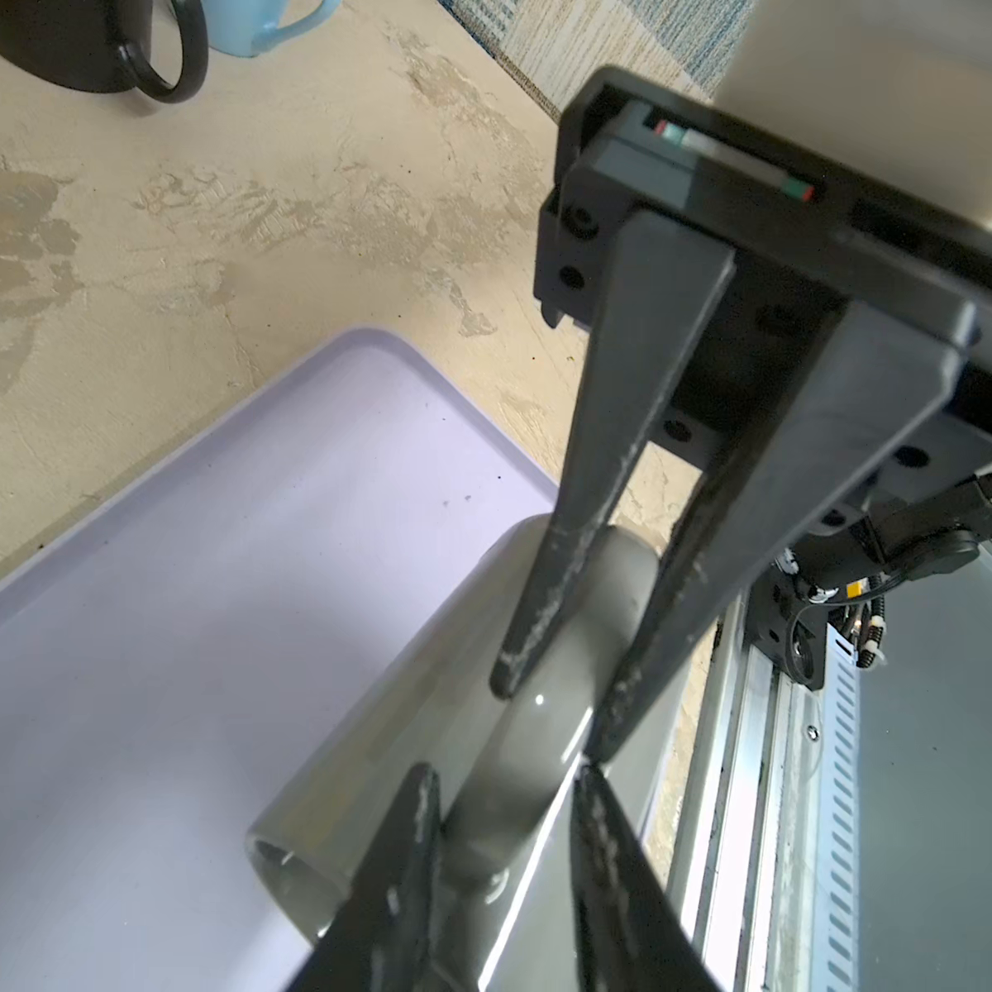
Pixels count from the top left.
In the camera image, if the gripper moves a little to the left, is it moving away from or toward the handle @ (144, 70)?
Toward
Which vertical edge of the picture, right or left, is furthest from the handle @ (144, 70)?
Right
